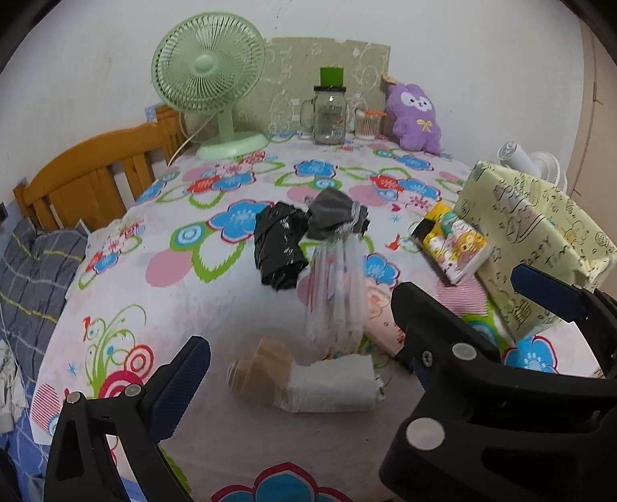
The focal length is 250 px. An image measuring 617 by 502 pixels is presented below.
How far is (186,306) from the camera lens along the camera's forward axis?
0.186 metres

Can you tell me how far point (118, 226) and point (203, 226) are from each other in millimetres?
161

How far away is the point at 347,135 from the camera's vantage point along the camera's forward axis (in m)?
0.598

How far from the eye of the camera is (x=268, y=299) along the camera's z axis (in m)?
0.193

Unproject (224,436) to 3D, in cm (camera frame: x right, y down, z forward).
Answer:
(-5.1, 10.9, 10.9)

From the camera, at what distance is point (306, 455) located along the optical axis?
0.103 metres

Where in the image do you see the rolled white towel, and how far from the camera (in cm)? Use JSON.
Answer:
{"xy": [334, 385], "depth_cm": 12.2}

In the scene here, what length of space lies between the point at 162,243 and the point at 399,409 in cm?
28.3

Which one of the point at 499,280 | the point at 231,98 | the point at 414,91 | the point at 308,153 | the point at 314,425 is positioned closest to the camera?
the point at 314,425

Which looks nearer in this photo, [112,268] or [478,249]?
[478,249]

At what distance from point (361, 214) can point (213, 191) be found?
23.5cm

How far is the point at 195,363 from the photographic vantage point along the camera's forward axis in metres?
0.088

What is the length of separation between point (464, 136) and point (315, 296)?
0.810 m

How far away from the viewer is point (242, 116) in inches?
22.60

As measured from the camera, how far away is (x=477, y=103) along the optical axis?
0.556 metres

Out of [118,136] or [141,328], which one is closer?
[141,328]

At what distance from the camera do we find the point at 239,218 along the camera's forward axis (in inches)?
11.20

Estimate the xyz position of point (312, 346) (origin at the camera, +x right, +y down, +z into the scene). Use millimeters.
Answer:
(3, 66, 161)
